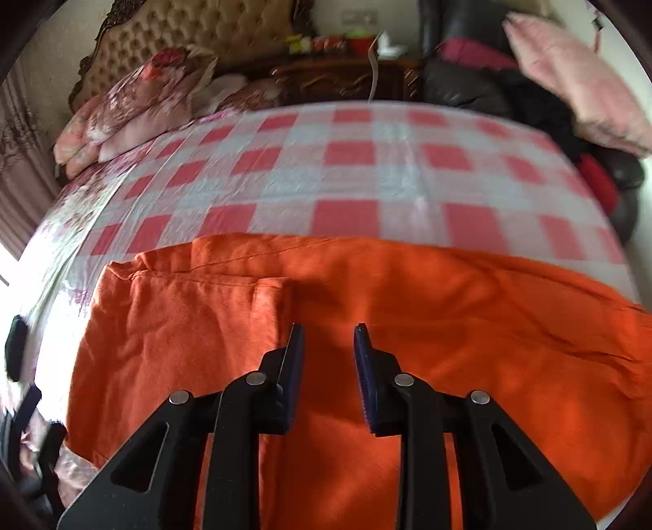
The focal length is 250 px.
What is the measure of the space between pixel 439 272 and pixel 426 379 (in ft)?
0.20

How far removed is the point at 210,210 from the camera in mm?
241

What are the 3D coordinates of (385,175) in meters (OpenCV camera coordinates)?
(0.057, -0.096, 0.236)

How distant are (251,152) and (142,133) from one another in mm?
953

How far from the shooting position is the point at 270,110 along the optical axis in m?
0.38

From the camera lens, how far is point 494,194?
0.21 meters

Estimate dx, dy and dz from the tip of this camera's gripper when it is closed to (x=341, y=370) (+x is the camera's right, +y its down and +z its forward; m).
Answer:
(0.006, 0.019, 0.004)

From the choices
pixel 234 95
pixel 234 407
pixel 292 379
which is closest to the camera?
pixel 234 407

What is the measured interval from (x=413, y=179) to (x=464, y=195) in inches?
2.12

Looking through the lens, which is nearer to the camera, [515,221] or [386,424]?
[386,424]

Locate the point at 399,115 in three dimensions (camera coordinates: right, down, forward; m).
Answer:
(0.108, -0.233, 0.315)

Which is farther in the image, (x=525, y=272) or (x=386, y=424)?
(x=525, y=272)

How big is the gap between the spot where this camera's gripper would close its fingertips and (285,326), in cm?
2.9

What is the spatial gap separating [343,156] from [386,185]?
0.230ft

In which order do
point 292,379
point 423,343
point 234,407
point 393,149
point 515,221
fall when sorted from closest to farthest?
point 234,407 < point 292,379 < point 423,343 < point 515,221 < point 393,149

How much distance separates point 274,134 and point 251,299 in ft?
0.88

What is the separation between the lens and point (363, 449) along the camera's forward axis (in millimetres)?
108

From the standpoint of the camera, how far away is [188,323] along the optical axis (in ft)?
0.51

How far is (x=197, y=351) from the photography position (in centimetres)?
14.7

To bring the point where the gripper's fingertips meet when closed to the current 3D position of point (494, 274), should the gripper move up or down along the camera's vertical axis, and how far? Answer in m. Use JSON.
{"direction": "up", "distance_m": 0.034}

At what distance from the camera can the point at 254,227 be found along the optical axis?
8.56 inches

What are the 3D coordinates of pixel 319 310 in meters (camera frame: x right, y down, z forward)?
(-0.005, 0.023, 0.150)

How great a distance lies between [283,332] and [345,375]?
4.2 centimetres

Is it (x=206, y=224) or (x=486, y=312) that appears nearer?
(x=486, y=312)

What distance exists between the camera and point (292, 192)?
0.777 ft

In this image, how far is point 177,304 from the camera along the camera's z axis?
163 mm

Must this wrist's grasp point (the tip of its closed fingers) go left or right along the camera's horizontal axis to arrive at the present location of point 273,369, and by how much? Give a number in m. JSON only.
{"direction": "left", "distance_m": 0.021}
